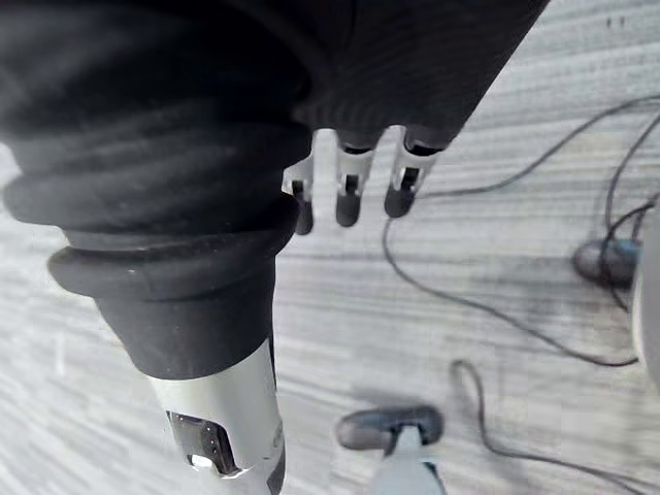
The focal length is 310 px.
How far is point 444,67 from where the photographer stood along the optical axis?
6.4 centimetres

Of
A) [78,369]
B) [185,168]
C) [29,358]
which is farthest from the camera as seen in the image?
[29,358]

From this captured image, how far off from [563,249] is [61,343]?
61.13 inches

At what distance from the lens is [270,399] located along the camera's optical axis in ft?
0.406

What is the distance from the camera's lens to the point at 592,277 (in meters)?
0.481

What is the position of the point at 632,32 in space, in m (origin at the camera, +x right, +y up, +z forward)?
(0.468, 0.346, 0.457)

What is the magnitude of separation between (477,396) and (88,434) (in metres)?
1.265

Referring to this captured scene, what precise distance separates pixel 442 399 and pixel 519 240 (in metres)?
0.308

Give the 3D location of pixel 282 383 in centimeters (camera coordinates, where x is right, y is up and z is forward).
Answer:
(-9.2, -28.0, 73.0)

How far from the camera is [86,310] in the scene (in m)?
1.105

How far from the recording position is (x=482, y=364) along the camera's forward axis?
546mm

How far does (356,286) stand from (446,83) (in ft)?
1.932

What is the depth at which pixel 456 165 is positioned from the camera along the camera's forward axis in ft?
1.856

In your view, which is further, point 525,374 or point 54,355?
point 54,355

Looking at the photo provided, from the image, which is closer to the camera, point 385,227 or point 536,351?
point 536,351

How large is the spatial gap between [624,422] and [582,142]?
1.399ft

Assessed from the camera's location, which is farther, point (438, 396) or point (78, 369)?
point (78, 369)

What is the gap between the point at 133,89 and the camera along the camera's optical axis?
0.149ft

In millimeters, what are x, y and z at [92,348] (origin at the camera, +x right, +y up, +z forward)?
(-787, -296, 1085)

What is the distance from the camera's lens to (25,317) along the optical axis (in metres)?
1.321

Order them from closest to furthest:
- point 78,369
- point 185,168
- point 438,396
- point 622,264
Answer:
point 185,168
point 622,264
point 438,396
point 78,369

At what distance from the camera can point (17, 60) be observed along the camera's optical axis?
0.060 m

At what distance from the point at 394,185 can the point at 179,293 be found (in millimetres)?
151
